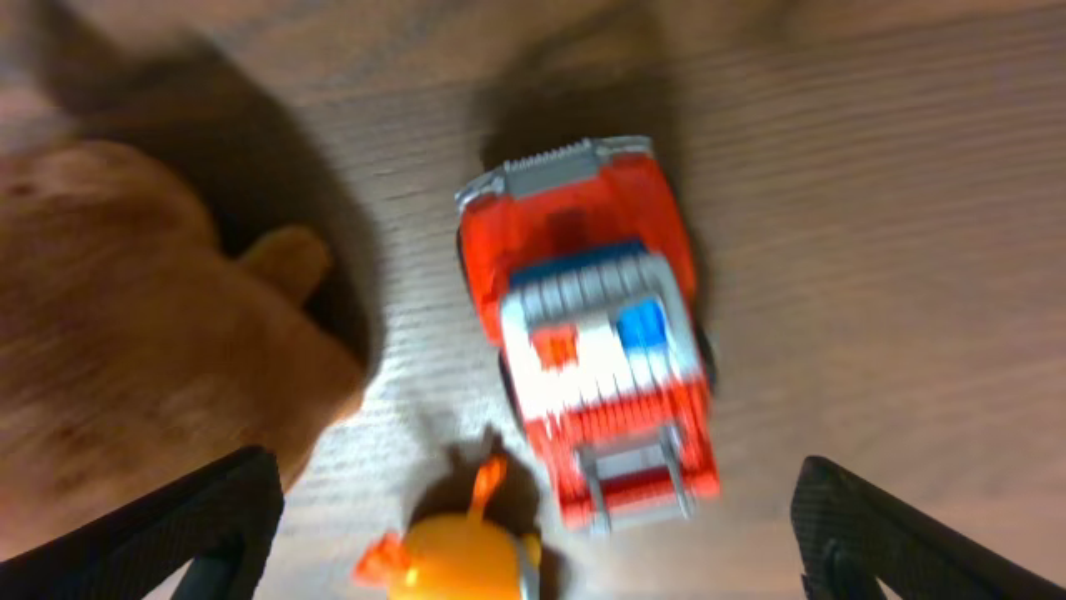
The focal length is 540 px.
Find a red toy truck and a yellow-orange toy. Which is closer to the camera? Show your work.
Red toy truck: pixel (575, 255), depth ≈ 12.3 cm
Yellow-orange toy: pixel (457, 559), depth ≈ 18.8 cm
Comparison: 12.3 < 18.8
Closer: red toy truck
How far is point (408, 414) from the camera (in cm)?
20.0
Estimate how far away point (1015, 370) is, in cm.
19.1
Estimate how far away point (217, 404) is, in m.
0.128
